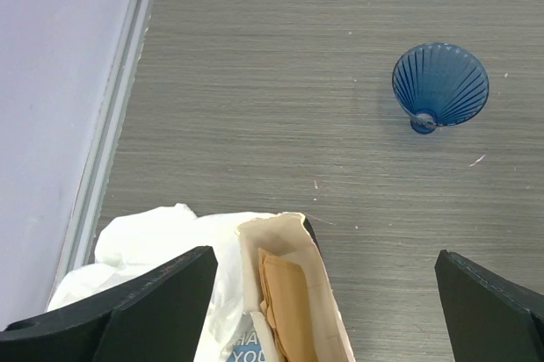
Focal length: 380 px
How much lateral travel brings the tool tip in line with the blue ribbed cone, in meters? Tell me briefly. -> That's 0.118 m to the right.
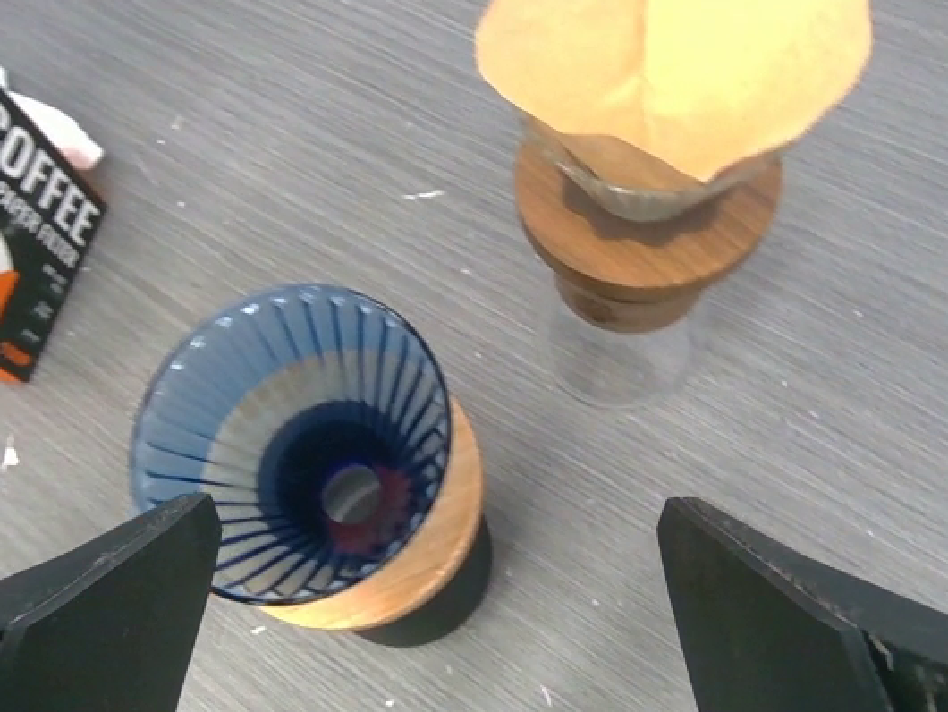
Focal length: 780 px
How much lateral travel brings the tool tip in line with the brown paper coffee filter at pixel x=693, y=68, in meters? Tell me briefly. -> That's 0.080 m to the right.
